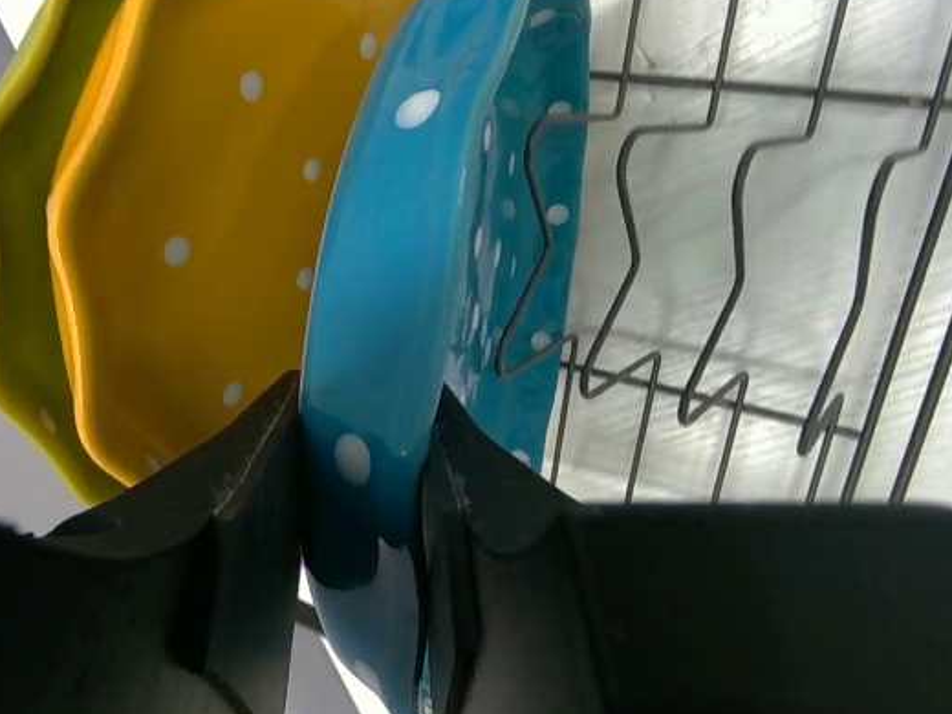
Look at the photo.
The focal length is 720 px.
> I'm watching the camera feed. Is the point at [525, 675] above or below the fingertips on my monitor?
below
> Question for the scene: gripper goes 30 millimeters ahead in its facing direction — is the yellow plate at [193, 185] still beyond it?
yes
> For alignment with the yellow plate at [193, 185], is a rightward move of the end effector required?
no
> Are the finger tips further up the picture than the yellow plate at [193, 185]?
no
